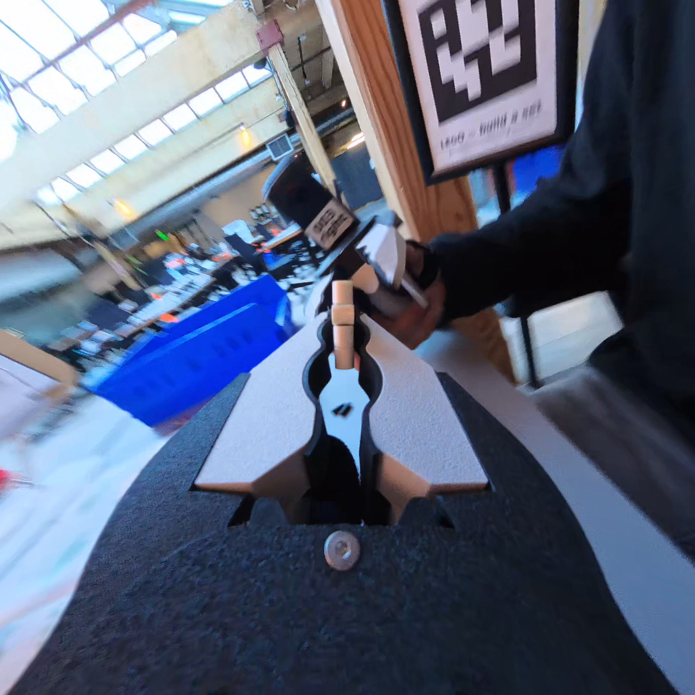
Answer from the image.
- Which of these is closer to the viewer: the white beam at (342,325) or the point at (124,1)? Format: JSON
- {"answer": "white beam at (342,325)"}
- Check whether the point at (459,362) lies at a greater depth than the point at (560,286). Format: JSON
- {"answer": false}
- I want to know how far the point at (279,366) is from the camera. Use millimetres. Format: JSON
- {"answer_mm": 98}
